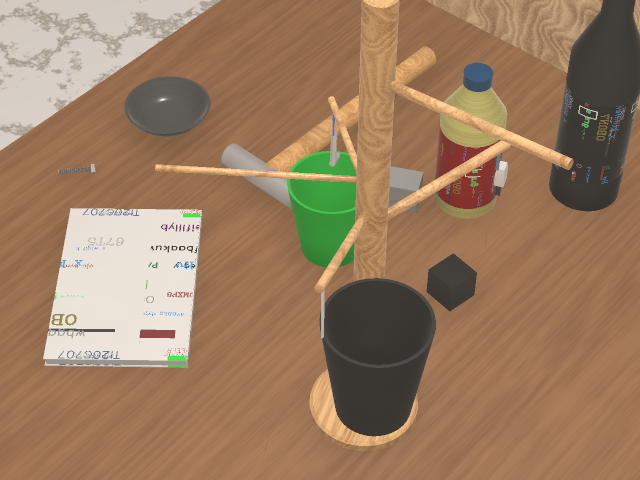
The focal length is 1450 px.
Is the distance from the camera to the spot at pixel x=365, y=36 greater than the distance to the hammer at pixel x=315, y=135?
no

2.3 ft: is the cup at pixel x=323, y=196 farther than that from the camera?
yes

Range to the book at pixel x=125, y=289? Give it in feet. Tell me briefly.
The book at pixel x=125, y=289 lies at roughly 4.8 ft from the camera.

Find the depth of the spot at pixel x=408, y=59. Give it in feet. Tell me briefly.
The depth of the spot at pixel x=408, y=59 is 5.6 ft.

